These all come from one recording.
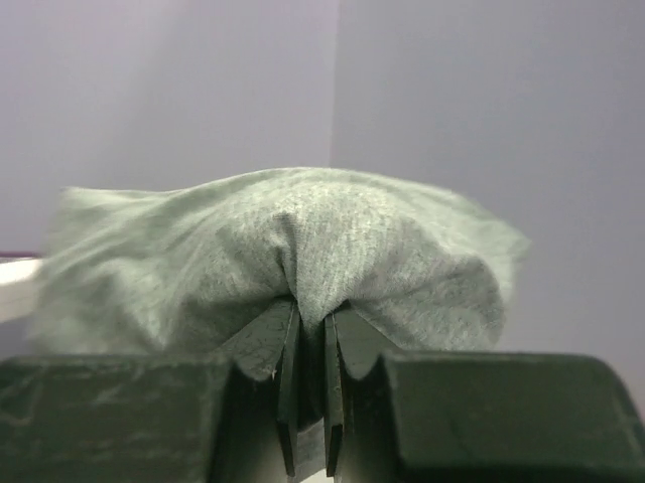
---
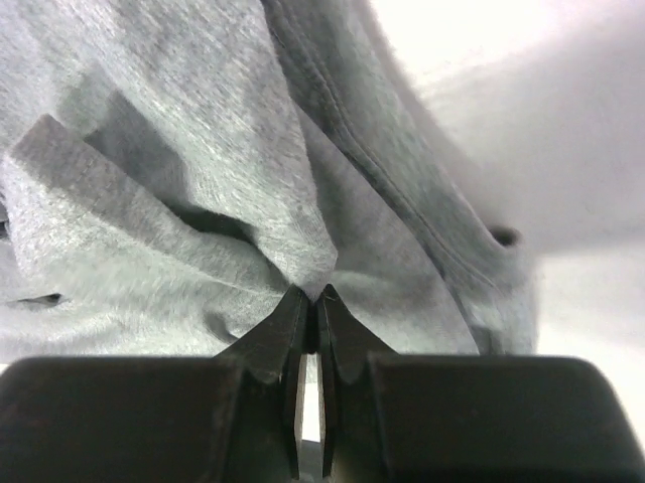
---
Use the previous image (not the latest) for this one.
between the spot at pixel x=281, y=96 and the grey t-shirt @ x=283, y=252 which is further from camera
The spot at pixel x=281, y=96.
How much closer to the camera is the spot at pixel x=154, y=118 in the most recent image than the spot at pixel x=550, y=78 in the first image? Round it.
0.42 metres.
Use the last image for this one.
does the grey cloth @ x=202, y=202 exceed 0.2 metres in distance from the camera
No.
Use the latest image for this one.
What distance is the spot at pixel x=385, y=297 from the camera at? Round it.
~0.14 metres.
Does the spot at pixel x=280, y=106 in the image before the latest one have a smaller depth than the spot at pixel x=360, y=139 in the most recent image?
No.
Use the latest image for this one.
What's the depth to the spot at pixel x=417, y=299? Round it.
~0.14 metres.
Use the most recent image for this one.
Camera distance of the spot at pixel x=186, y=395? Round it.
~0.03 metres.
